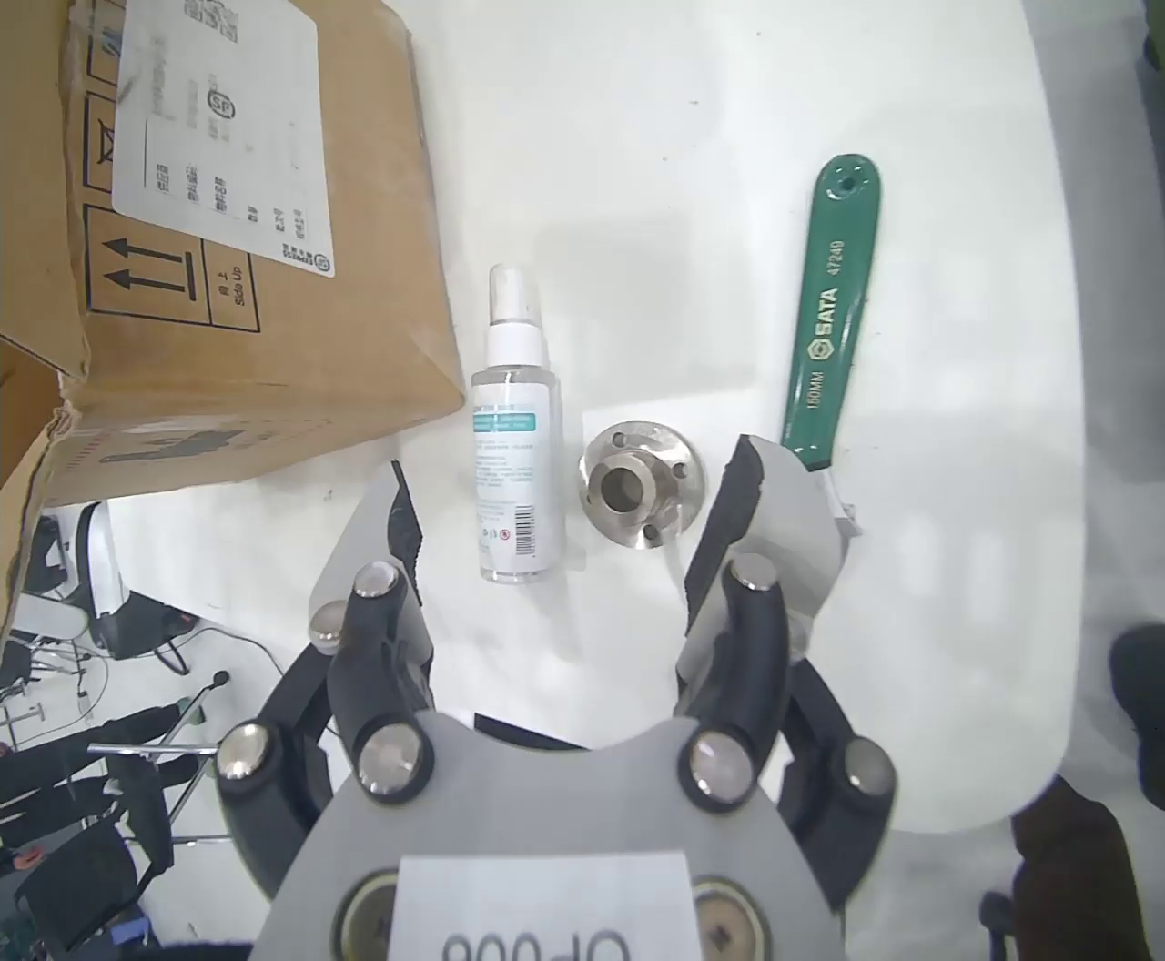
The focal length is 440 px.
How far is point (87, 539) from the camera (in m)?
1.71
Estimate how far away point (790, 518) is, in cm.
8.8
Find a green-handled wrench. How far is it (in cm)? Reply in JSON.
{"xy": [833, 300], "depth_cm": 14.2}
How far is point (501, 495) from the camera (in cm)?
18.8
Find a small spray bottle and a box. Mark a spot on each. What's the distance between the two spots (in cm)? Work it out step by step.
Small spray bottle: at (511, 440), depth ≈ 18.5 cm
Box: at (274, 364), depth ≈ 15.6 cm
Offset across the image ≈ 8.6 cm
Depth offset = 18.5 − 15.6 = 2.9 cm
Straight-line distance = √(offset across the image² + depth offset²) = √(8.6² + 2.9²) = 9.1 cm
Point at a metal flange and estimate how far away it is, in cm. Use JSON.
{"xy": [642, 496], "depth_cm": 17.6}
